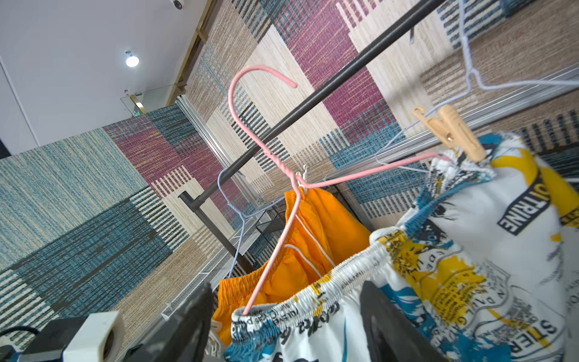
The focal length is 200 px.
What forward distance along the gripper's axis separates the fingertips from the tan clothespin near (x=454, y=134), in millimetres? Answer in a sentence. The approach-axis offset between the TCP and the tan clothespin near (x=454, y=134) is 128mm.
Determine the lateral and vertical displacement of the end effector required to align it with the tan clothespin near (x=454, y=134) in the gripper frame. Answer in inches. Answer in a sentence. In the end effector's frame, pointing the fingers straight at the tan clothespin near (x=454, y=134) calls for a shift of 6.2in right and 1.5in up.
